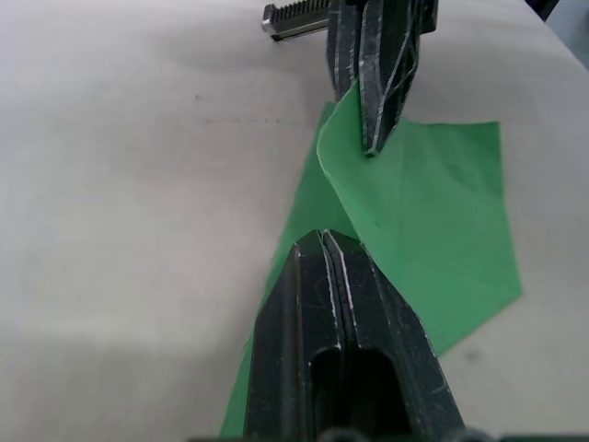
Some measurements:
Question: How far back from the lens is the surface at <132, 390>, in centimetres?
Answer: The surface at <132, 390> has a depth from the camera of 8.4 centimetres.

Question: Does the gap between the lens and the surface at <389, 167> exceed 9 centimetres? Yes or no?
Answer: Yes

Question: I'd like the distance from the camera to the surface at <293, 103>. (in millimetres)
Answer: The depth of the surface at <293, 103> is 162 millimetres.

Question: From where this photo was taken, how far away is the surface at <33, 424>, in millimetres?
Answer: The surface at <33, 424> sits 78 millimetres from the camera.

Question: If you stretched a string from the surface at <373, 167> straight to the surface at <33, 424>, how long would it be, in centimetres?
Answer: distance from the surface at <373, 167> to the surface at <33, 424> is roughly 11.7 centimetres

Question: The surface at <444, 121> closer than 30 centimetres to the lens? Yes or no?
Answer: Yes

